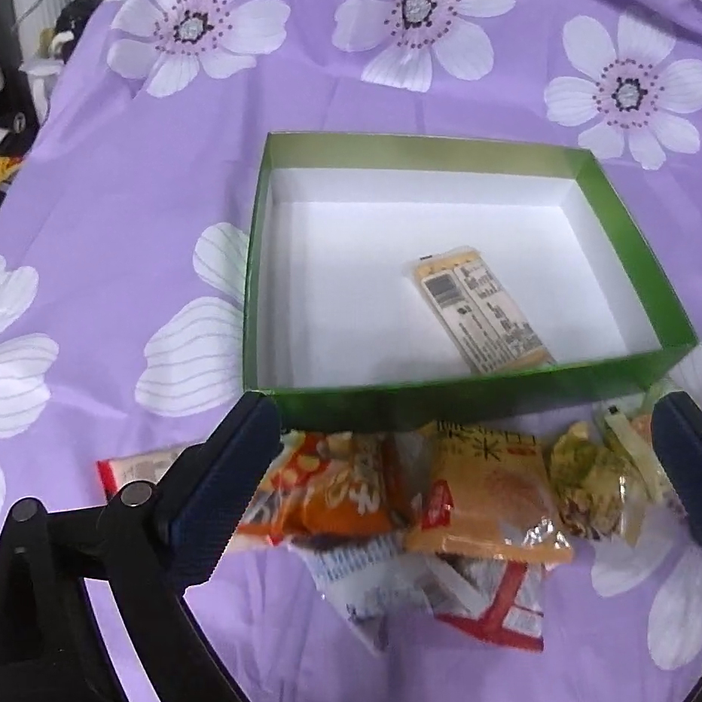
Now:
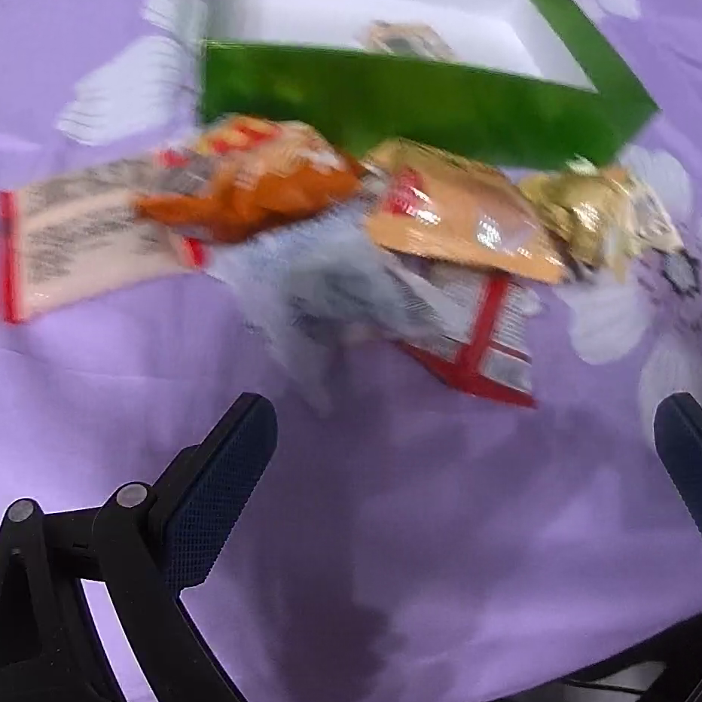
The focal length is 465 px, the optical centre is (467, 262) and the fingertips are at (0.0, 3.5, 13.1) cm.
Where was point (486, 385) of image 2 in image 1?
[504, 634]
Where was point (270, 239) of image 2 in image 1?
[328, 555]
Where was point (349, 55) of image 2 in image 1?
[387, 388]
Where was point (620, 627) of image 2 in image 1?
out of view
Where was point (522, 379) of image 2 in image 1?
[535, 627]
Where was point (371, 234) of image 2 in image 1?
[408, 546]
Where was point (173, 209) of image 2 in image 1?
[251, 532]
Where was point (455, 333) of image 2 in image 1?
[477, 612]
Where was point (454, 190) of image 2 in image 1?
[481, 497]
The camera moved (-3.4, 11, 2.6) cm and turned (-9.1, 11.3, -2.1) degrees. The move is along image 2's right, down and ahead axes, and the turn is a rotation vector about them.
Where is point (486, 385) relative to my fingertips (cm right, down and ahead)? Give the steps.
Same point in image 1: (504, 634)
Lens distortion: too large to triangulate
Depth by eye ≈ 18.3 cm
Right of the camera = (x - centre x) * depth / focal length = (486 - 467) * 18.3 / 465 = 0.7 cm
Down from the camera = (y - centre y) * depth / focal length = (385 - 262) * 18.3 / 465 = 4.8 cm
Offset = (right, down, depth) - fingertips = (0.7, 4.8, 18.3) - (0.0, 3.5, 13.1) = (0.7, 1.3, 5.2) cm
Is that point where the fingertips would close? no
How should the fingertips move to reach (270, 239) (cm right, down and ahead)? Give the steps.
Same point in image 1: (328, 555)
Lens distortion: too large to triangulate
Depth by eye ≈ 15.0 cm
Right of the camera ≈ -6.8 cm
Down from the camera ≈ -0.8 cm
Offset = (right, down, depth) - fingertips = (-6.8, -0.8, 15.0) - (0.0, 3.5, 13.1) = (-6.8, -4.3, 1.9) cm
Is that point where the fingertips would close? no
